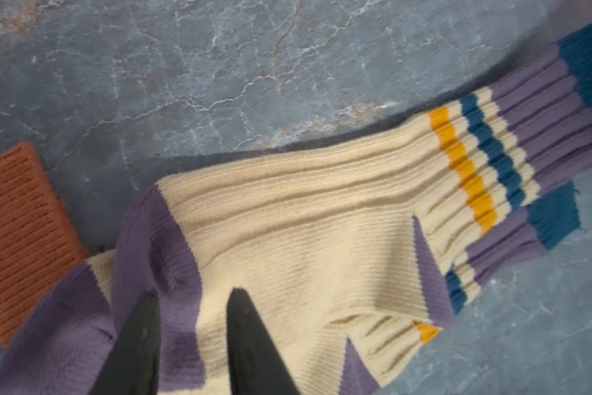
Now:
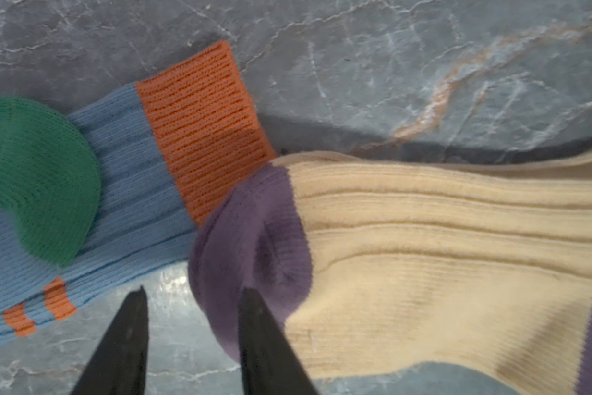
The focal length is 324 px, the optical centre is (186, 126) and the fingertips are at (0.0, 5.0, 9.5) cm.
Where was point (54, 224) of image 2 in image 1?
out of view
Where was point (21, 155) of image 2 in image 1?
out of view
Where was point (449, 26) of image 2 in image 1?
[241, 122]
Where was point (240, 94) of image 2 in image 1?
[45, 198]
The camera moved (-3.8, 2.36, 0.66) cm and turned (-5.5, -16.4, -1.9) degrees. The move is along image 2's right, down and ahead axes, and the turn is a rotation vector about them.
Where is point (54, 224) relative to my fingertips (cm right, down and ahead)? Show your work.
Same point in image 1: out of view, so can't triangulate
Depth by eye ≈ 12.7 cm
Right of the camera ≈ -5.2 cm
Down from the camera ≈ 3.6 cm
From the fingertips = (right, down, depth) - fingertips = (-5.2, 3.6, 12.7) - (0.0, 5.0, 9.5) = (-5.2, -1.4, 3.2) cm
Between the fingers? no
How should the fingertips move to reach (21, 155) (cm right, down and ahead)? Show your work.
Same point in image 1: out of view, so can't triangulate
Depth by eye ≈ 12.3 cm
Right of the camera = (x - centre x) × depth / focal length = (21 - 186) × 12.3 / 324 = -6.3 cm
Down from the camera = (y - centre y) × depth / focal length = (155 - 126) × 12.3 / 324 = 1.1 cm
From the fingertips = (right, down, depth) - fingertips = (-6.3, 1.1, 12.3) - (0.0, 5.0, 9.5) = (-6.3, -3.9, 2.8) cm
Between the fingers? no
